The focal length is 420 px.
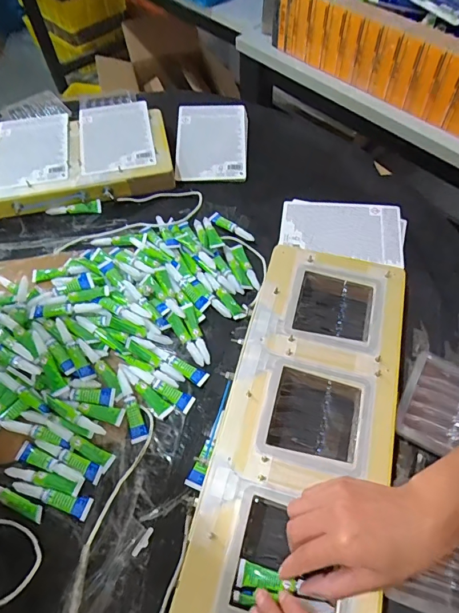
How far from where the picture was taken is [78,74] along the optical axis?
2.237 meters

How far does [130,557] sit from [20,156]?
0.587 m

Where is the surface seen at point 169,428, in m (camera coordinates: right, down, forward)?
(-0.067, 0.135, 0.459)

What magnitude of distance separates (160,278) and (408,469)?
362mm

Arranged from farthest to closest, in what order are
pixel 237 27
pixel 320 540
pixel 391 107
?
pixel 237 27 > pixel 391 107 > pixel 320 540

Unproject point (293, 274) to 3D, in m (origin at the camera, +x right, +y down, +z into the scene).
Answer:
(0.080, -0.041, 0.523)

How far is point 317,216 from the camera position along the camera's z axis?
0.616 m

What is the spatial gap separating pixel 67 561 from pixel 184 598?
128 mm

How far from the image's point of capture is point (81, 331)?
49.7 cm

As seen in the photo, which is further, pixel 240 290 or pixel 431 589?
pixel 240 290

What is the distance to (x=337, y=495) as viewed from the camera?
333 millimetres

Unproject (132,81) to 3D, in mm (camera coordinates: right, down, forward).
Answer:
(-344, -798, 1475)

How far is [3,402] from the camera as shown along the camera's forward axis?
1.514 feet

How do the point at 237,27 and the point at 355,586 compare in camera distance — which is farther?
the point at 237,27

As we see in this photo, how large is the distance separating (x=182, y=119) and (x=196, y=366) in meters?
0.456

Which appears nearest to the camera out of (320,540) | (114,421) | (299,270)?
(320,540)

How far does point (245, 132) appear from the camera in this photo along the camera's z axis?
70.3cm

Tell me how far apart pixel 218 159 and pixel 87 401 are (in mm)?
429

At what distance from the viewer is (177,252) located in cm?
57.5

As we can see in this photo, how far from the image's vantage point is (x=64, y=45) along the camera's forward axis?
2177 mm

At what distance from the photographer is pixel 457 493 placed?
1.058ft

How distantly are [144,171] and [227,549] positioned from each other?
1.694 ft

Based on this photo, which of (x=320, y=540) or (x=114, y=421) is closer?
(x=320, y=540)
